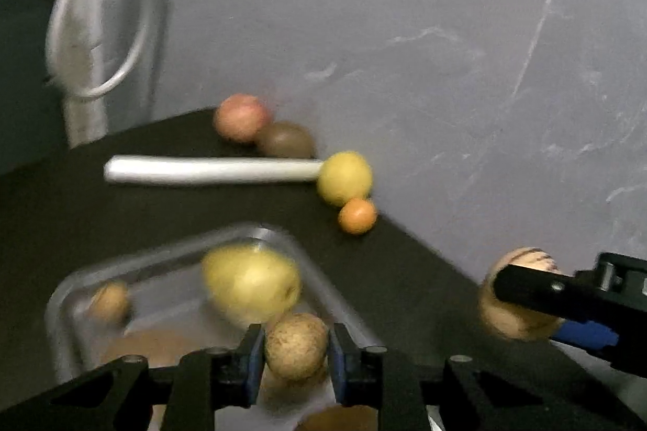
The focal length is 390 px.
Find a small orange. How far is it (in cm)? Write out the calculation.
Location: (358, 216)
Endpoints: (341, 228), (374, 205)
Span in the image = √((374 − 341)² + (228 − 205)²) = 40 px
True span ≈ 3.8 cm
Distance = focal length × true span ÷ span in the image = 390 × 3.8 ÷ 40 = 37.0 cm
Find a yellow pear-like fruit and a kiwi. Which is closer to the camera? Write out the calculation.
Yellow pear-like fruit: pixel (252, 282), depth ≈ 24.6 cm
Kiwi: pixel (286, 139), depth ≈ 40.9 cm
Compare the depths: 24.6 < 40.9
Closer: yellow pear-like fruit
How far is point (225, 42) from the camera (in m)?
0.472
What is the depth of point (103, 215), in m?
0.333
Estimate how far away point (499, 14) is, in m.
0.243
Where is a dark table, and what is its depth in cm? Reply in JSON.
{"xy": [4, 218], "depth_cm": 30.2}
